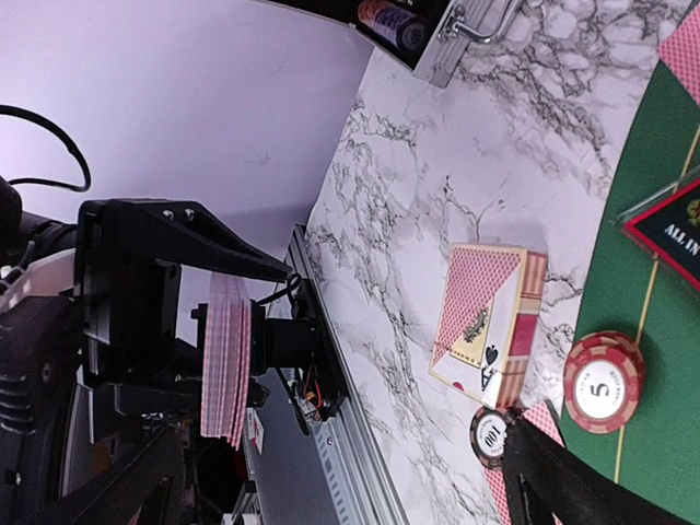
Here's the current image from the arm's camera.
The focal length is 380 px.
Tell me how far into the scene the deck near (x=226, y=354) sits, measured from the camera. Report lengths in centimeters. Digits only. 12.7
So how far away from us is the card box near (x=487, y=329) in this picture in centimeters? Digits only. 20.2
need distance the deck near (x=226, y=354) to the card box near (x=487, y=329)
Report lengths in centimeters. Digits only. 14.5
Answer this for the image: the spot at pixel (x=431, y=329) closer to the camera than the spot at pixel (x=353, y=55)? yes
